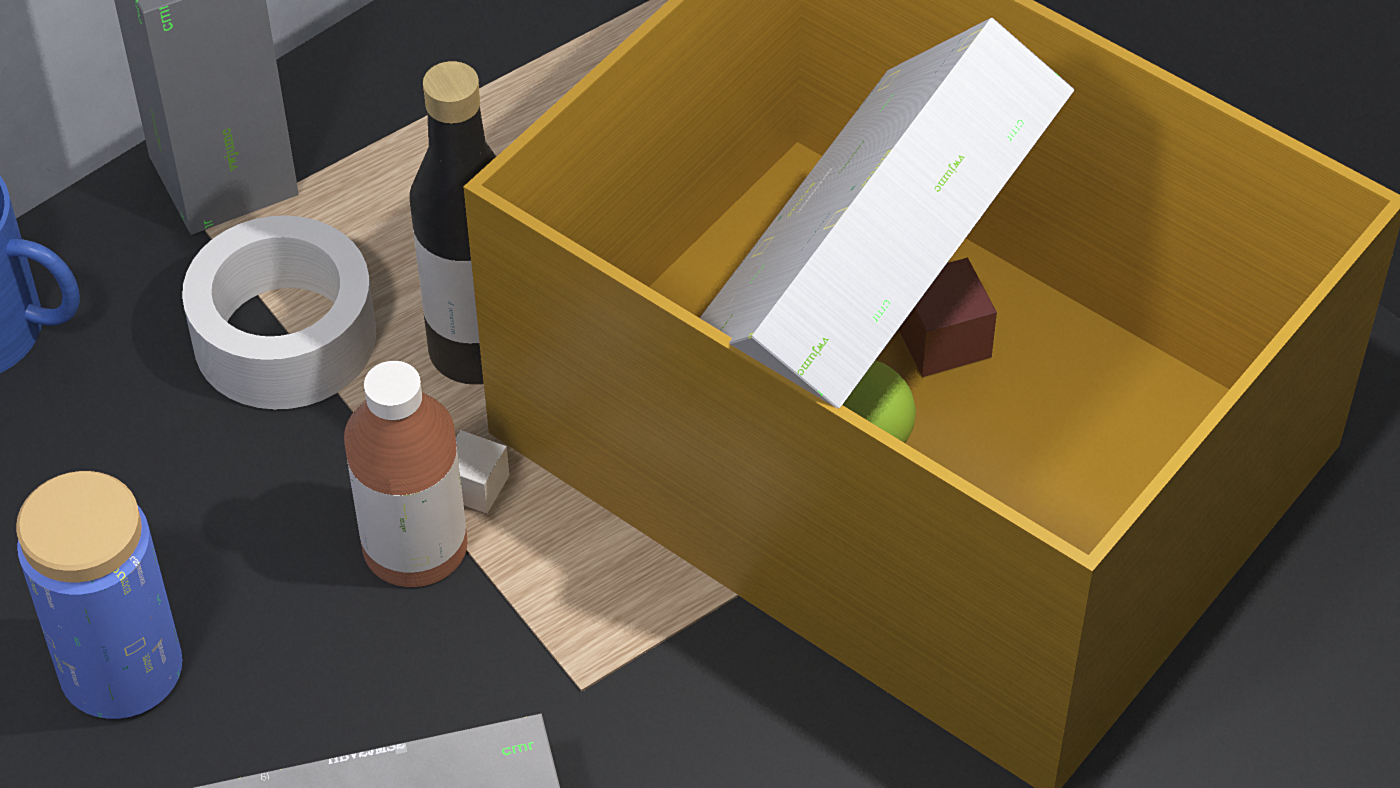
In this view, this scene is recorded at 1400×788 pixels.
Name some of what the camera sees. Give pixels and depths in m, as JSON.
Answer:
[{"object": "bottle", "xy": [405, 479], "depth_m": 1.632}]

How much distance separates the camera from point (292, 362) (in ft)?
5.768

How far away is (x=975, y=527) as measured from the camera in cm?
149.7

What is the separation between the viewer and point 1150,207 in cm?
172.9

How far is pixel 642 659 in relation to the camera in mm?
1687

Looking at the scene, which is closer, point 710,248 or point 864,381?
point 864,381

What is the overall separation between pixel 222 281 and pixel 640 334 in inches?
13.32

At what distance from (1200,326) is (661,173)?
32.9 cm

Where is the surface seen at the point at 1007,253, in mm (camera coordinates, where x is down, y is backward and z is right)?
(-86, -1847, 188)

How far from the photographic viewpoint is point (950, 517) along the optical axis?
1.506m

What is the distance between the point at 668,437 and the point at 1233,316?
0.349 meters

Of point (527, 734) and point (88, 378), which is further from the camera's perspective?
point (88, 378)

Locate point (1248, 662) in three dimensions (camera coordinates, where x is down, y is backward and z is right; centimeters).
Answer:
(15.0, -168.4, 30.6)

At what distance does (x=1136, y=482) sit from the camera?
1752 mm

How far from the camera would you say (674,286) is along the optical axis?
72.56 inches

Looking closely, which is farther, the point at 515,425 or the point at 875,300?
the point at 515,425

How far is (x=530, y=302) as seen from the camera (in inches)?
64.62

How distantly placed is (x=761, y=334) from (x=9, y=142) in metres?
0.795
